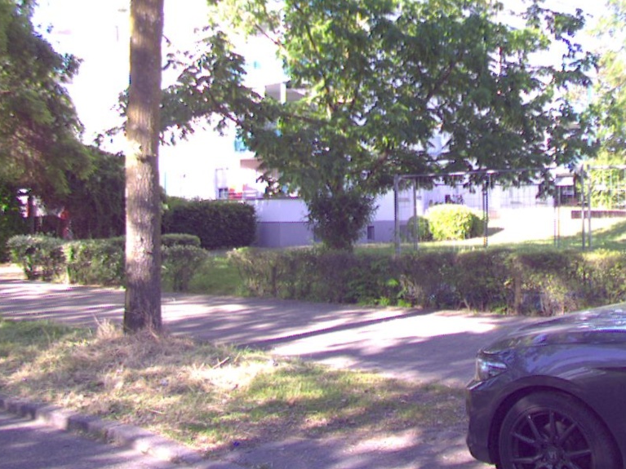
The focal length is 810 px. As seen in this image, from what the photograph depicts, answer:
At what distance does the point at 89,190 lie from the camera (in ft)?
85.8

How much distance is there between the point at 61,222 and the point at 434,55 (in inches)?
633

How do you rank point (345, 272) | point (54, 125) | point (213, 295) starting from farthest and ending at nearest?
point (54, 125)
point (213, 295)
point (345, 272)

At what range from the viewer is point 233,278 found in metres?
18.7

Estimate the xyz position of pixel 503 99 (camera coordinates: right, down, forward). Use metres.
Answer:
(3.62, -2.48, 15.14)

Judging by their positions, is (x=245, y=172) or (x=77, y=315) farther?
(x=245, y=172)

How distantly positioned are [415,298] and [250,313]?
2568 millimetres

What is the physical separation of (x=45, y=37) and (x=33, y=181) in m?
5.54

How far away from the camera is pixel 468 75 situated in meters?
14.8

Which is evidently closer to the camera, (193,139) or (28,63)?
(193,139)

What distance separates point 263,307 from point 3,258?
14.2 meters

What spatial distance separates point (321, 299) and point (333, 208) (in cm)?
312

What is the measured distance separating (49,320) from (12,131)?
468 inches

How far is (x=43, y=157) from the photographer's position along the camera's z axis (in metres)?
24.8

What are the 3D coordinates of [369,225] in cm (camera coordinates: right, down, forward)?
(121, -18, 1727)

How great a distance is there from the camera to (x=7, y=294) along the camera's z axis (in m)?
17.9

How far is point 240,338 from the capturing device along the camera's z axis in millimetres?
10309

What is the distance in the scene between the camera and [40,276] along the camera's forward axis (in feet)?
67.5

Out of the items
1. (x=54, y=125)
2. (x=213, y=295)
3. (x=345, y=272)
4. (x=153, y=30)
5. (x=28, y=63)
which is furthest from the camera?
(x=54, y=125)

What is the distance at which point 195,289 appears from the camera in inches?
665

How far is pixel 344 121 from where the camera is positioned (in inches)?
612

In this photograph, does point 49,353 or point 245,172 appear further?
point 245,172

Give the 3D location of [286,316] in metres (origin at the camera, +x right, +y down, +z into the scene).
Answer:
(-0.37, 1.19, 12.15)
